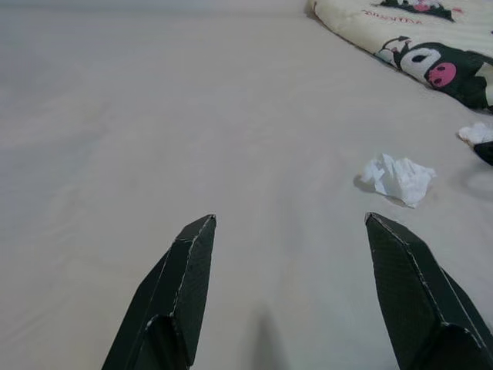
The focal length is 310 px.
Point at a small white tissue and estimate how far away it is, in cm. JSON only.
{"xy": [401, 179], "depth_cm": 27.5}
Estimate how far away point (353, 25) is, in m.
0.70
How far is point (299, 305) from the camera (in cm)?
18.8
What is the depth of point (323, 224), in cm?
24.1
